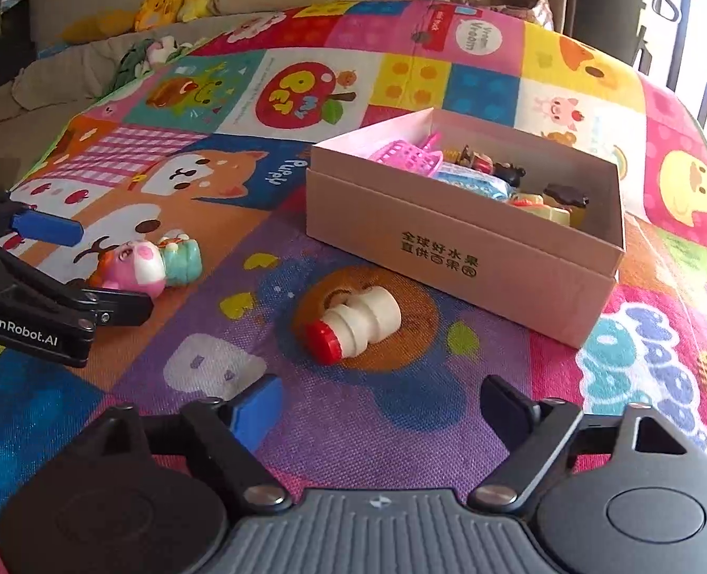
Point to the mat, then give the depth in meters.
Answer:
(480,83), 0.480 meters

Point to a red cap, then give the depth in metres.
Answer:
(324, 343), 0.180 metres

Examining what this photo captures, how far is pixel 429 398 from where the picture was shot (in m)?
0.178

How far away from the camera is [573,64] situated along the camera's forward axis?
455mm

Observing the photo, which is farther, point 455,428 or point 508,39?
point 508,39

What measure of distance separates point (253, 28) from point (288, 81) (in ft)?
0.674

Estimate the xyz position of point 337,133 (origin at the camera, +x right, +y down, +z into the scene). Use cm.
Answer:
(-2.3, -20.3, 49.4)

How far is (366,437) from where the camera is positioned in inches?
6.28

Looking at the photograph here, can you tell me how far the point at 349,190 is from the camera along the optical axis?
242mm

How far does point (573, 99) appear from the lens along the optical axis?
0.449 meters

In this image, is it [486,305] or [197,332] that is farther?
[486,305]

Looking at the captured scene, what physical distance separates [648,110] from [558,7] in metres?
0.391

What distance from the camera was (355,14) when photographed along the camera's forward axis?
0.552 metres

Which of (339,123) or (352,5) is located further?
(352,5)

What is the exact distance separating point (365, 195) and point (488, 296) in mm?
96

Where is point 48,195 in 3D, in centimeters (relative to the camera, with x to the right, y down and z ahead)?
(-35.7, -10.5, 34.4)

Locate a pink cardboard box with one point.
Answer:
(459,246)

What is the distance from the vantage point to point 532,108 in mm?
462

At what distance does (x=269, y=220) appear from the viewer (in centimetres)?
30.5

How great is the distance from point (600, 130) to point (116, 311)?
0.583 m
